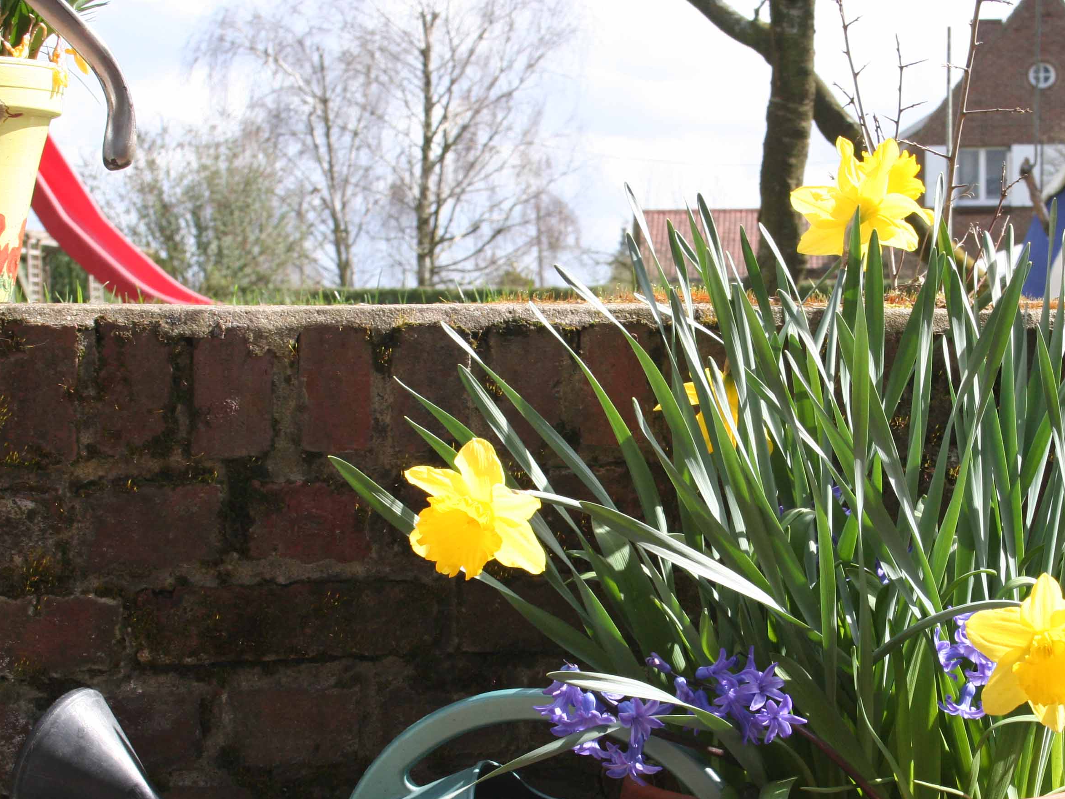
How long is the red brick seen at <283, 621>, measured along its longest visible side? 0.23 m
Tell me how far into the scene the red brick seen at <283, 621> sits, measured from the camera. 1.43 m
